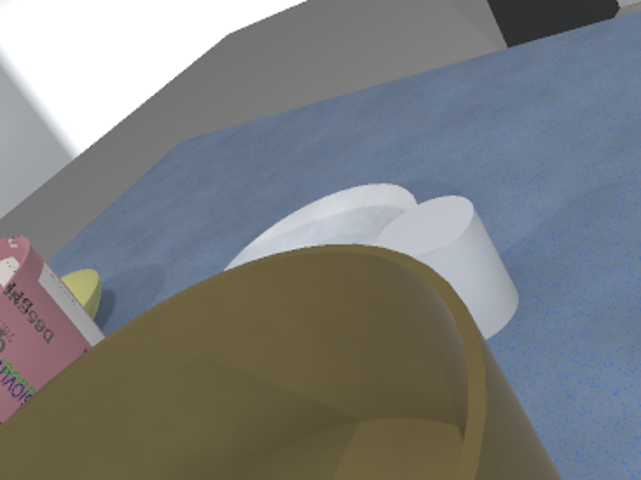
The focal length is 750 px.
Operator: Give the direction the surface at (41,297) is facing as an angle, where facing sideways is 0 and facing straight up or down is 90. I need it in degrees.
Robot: 0
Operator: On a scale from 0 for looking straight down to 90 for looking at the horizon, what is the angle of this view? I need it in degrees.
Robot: 66
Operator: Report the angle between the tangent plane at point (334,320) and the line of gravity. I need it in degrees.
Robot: 0
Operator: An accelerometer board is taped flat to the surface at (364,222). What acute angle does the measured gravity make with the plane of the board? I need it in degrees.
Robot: 65
